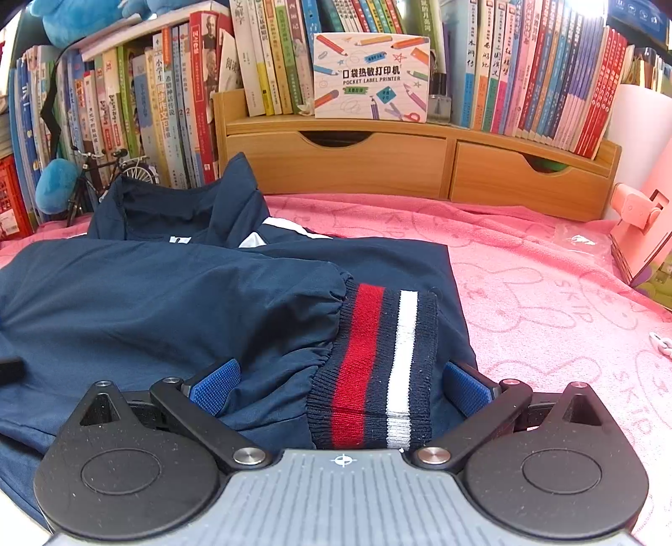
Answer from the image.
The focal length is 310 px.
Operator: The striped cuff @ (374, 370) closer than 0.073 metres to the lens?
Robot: no
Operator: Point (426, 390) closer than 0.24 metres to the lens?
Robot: yes
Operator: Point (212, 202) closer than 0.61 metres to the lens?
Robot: yes
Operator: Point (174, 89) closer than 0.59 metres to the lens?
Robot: yes
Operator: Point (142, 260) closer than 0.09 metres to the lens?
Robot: no
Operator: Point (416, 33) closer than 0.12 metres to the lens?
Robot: no
